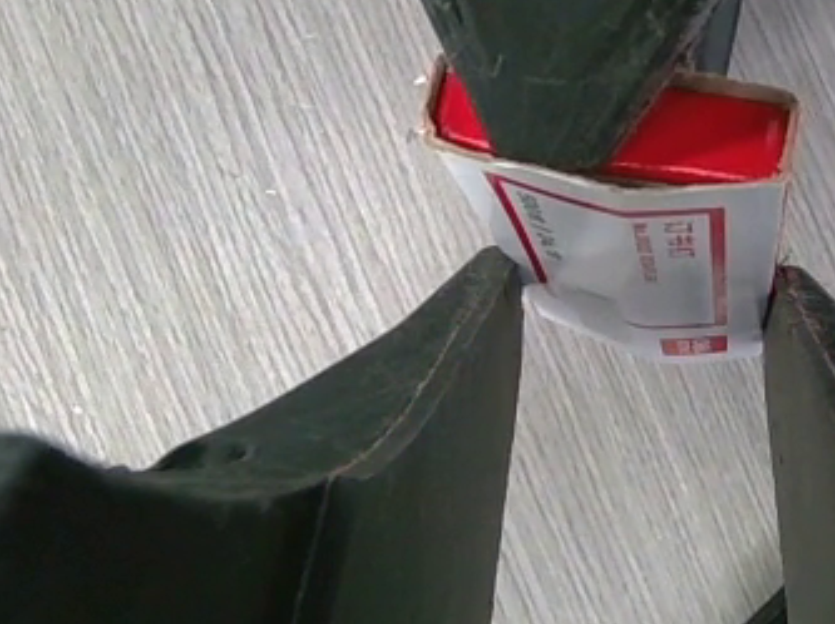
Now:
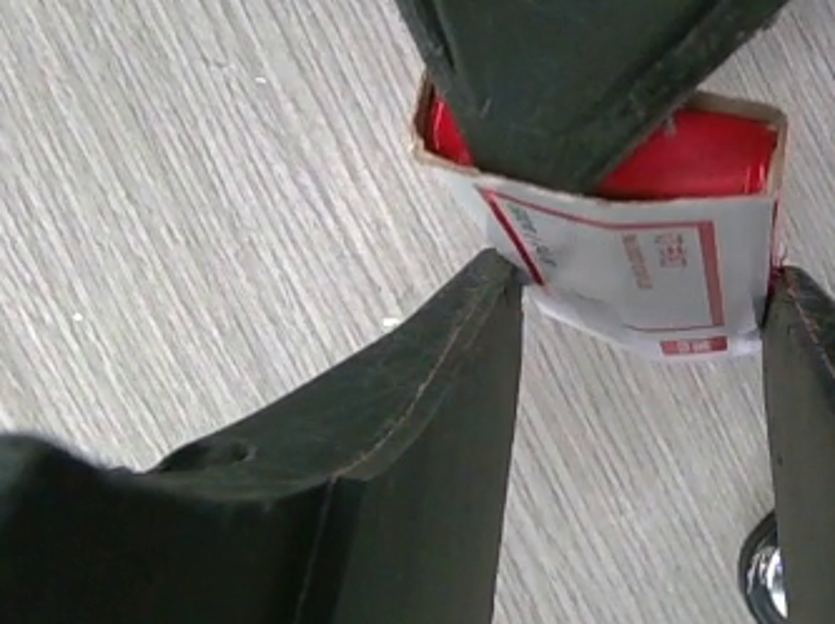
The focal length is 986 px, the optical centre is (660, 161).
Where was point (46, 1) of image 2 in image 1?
[76, 107]
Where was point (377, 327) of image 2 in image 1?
hidden
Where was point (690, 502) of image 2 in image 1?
[657, 621]
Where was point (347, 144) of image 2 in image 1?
[348, 256]
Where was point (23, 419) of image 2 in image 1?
hidden
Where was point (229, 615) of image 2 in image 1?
on the gripper
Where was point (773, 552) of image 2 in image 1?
out of view
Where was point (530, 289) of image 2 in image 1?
on the gripper
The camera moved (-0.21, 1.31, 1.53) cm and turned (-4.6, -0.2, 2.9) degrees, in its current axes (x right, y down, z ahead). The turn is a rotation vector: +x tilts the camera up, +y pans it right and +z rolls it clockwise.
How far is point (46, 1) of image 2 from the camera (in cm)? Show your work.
Match in image 1: (76, 107)
Lens distortion: too large to triangulate
Estimated depth ≈ 24.5 cm
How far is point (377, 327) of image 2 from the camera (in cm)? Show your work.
Match in image 1: hidden, so can't triangulate
Estimated depth ≈ 25.3 cm
